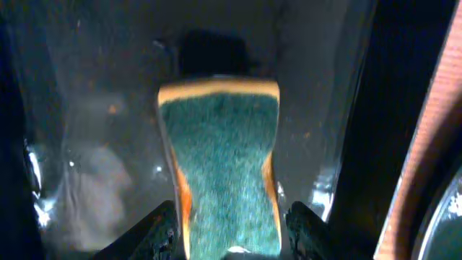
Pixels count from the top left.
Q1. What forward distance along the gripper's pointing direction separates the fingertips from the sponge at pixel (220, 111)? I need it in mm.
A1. approximately 16 mm

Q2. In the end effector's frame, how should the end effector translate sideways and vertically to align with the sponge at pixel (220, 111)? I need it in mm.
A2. 4 mm to the left; 38 mm up

